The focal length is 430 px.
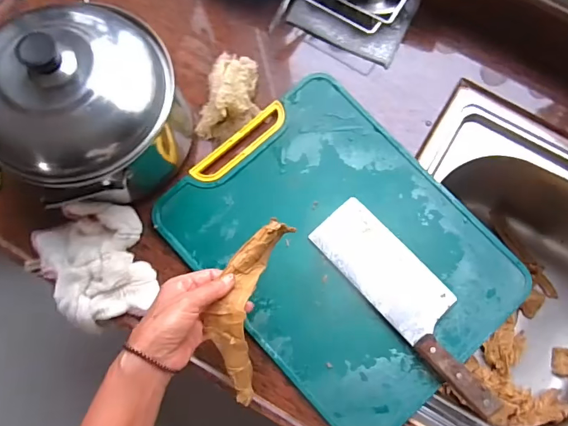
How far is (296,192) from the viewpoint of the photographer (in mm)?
555

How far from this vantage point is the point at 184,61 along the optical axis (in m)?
0.64

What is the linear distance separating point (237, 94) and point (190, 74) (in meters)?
0.10

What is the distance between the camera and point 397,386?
17.97 inches

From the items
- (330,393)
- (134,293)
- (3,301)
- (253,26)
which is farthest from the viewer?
(3,301)

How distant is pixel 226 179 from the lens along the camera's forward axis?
1.862ft

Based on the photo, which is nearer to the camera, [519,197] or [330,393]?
[330,393]

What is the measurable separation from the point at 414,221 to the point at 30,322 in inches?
72.76

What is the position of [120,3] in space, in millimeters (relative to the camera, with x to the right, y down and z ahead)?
(-219, -286, 672)

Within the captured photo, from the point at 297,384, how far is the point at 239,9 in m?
0.53

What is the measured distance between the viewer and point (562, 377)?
2.015ft

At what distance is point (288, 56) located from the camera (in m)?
0.65

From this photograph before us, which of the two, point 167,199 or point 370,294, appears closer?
point 370,294

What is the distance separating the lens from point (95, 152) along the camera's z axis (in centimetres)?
50.5

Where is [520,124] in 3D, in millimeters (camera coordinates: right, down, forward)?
(323, -121, 559)

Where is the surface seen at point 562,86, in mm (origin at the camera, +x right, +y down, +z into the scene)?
(460, -209, 674)

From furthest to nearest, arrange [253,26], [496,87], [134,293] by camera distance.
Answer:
[496,87] > [253,26] > [134,293]

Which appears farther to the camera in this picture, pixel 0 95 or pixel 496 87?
pixel 496 87

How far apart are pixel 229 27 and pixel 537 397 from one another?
735 mm

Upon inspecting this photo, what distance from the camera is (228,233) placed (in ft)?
1.79

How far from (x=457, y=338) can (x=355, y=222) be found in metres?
0.19

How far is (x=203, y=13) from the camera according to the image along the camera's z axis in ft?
2.18

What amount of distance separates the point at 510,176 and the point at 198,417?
0.69 metres
